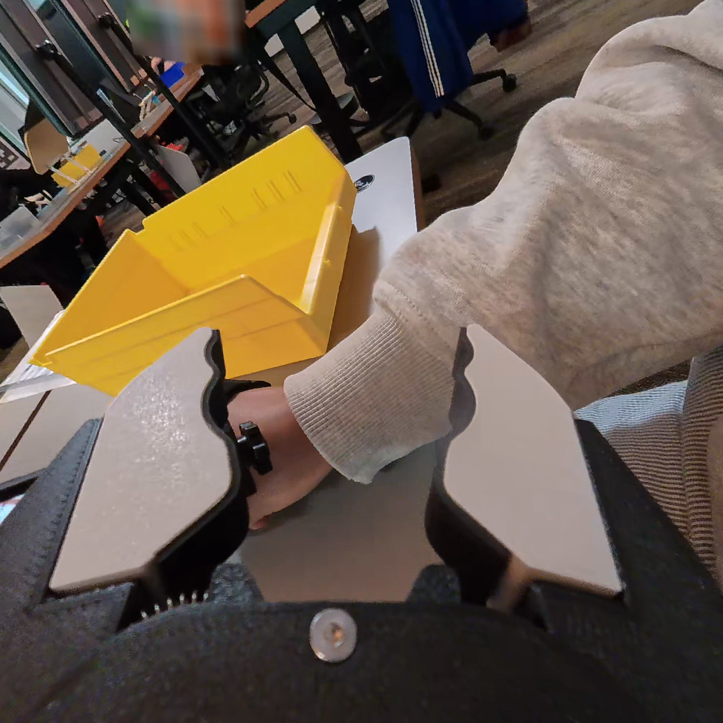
Check the photo: how much farther is point x=419, y=512 than point x=428, y=330, in m? Digits only. 0.043
In this picture, how far from the camera is point x=303, y=570, in m? Digits only. 0.224
What's the straight distance from point x=303, y=570 over to point x=587, y=302, in m? Digits only. 0.197
Say which is more distant from the camera: point x=71, y=541 or point x=482, y=76. point x=482, y=76
Compute the norm of the vector from point x=71, y=541 to point x=428, y=330. (in m) Digits only. 0.138
Is the camera more than 0.1 metres away from point x=560, y=112? yes
